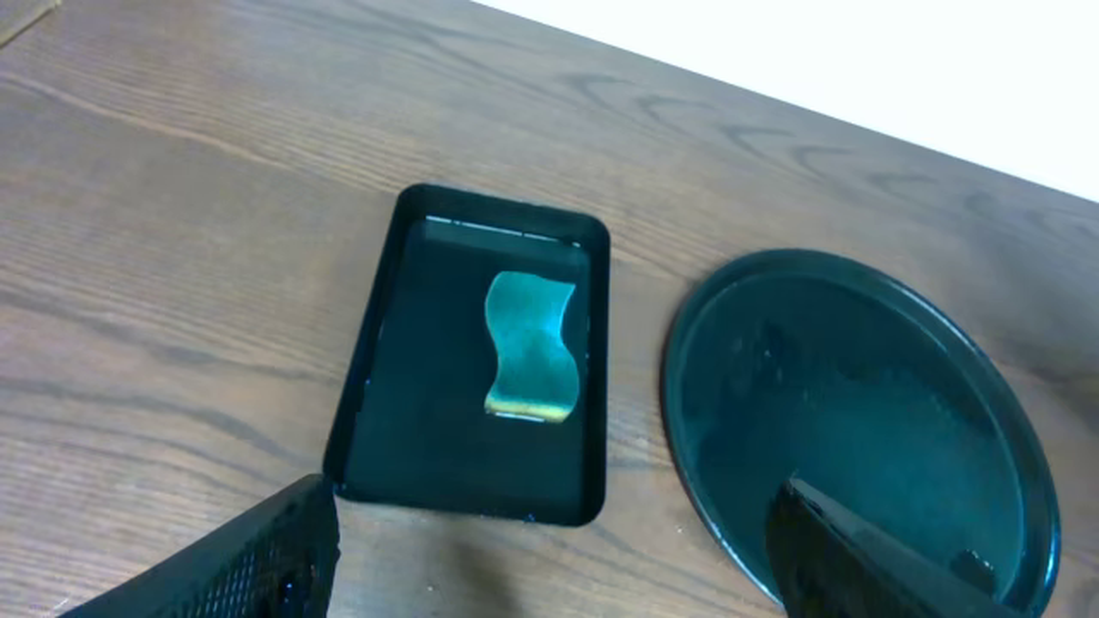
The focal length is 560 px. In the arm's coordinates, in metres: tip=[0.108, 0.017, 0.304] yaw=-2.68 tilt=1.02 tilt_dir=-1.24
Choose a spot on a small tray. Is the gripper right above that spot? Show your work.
Small tray: at (425, 454)
Spot straight below the gripper: (445, 612)
Gap right in the picture ~ -0.026 m
Gap up in the picture ~ 0.102 m
Picture right, in the arm's axes = (cos(yaw), sin(yaw)) = (cos(-2.68), sin(-2.68)) = (-0.895, -0.445)
Picture up, in the arm's axes = (-sin(yaw), cos(yaw)) = (0.445, -0.895)
Move = gap right * picture right + gap up * picture up = -0.026 * (-0.895, -0.445) + 0.102 * (0.445, -0.895) = (0.069, -0.080) m
Target = tip + move = (0.108, 0.017) + (0.069, -0.080) = (0.177, -0.063) m
Length of the move = sqrt(0.069**2 + (-0.080)**2) = 0.106 m
Lined up (within 0.02 m)? 0.106 >= 0.02, so no
